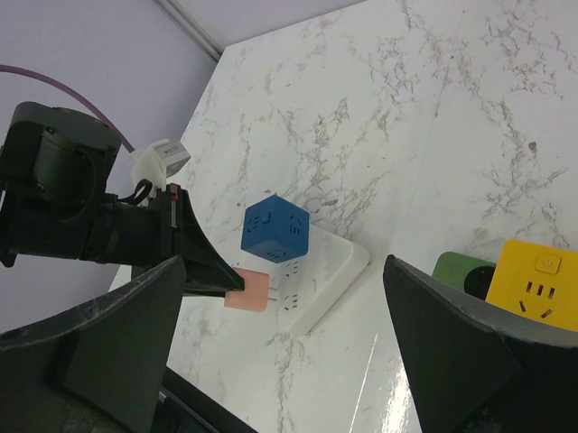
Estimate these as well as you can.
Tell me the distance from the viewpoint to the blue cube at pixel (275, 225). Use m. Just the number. 0.403
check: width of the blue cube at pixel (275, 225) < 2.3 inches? nope
